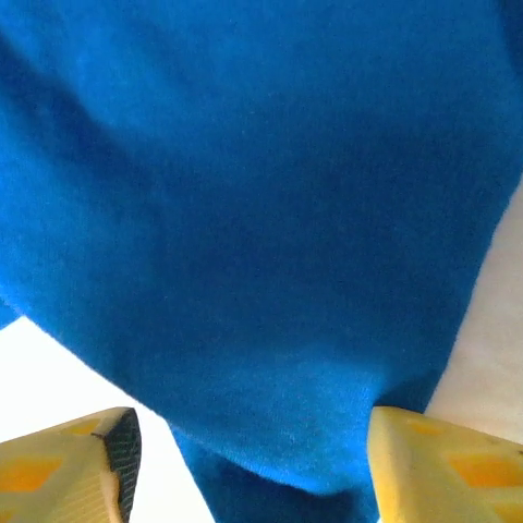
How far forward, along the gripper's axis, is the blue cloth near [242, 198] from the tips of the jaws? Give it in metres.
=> 0.008 m
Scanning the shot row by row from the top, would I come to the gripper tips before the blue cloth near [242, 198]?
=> No
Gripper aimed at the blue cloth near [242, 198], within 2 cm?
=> No
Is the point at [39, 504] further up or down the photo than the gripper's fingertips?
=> Down
